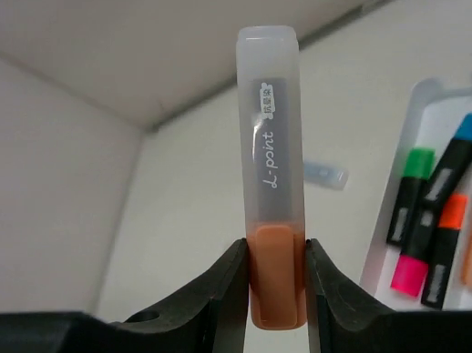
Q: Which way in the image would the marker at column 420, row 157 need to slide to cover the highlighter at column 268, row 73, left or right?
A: left
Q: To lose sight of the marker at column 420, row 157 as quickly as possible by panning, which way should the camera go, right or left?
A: left
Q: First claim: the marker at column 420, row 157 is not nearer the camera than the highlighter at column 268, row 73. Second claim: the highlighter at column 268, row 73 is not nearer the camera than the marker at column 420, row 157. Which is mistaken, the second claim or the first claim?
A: the second claim
